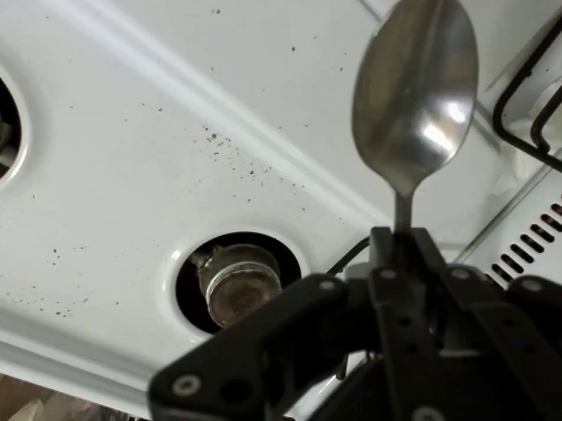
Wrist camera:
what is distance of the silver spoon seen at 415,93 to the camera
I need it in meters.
0.147
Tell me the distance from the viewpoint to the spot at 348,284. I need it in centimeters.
12.8
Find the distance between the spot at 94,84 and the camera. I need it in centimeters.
27.8
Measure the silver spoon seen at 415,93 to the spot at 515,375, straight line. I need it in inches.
4.0
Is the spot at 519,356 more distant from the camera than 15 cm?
No.
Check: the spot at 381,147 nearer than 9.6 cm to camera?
No.
